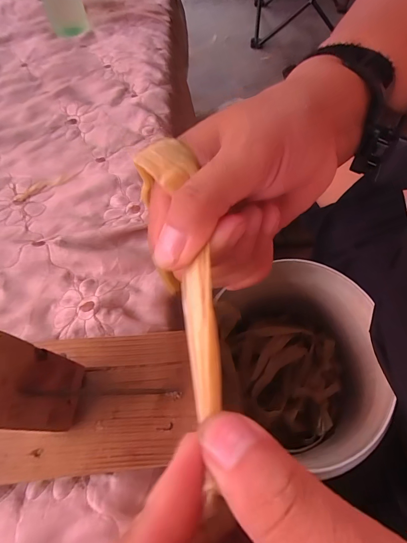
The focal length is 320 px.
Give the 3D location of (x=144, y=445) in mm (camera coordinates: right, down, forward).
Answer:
(-36, 112, 234)

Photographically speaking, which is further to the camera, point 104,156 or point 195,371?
point 104,156

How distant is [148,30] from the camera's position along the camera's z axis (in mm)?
538

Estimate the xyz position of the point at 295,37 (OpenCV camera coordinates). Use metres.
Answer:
(0.324, -0.826, 0.979)

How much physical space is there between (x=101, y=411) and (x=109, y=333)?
69 mm

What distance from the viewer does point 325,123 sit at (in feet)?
0.471

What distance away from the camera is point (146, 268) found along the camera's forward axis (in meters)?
0.327

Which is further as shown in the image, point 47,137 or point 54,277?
point 47,137

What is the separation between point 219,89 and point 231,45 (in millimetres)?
212

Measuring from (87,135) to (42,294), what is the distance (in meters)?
0.226

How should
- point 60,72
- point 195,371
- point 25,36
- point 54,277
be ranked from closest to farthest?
point 195,371
point 54,277
point 60,72
point 25,36

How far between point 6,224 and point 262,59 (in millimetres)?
1086

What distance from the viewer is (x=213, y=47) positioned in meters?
1.092

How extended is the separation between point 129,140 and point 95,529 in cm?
38.0

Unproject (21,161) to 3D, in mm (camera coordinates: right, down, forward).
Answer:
(-220, -140, 408)

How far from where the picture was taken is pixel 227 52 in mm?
1082

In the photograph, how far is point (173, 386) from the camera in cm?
24.8

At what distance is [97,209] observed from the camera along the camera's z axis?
1.207 feet

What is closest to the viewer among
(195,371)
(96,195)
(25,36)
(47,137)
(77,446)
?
(195,371)

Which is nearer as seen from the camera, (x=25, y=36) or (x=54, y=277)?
(x=54, y=277)

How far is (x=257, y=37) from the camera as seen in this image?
3.500 feet

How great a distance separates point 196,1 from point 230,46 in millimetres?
330

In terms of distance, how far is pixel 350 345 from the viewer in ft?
1.652
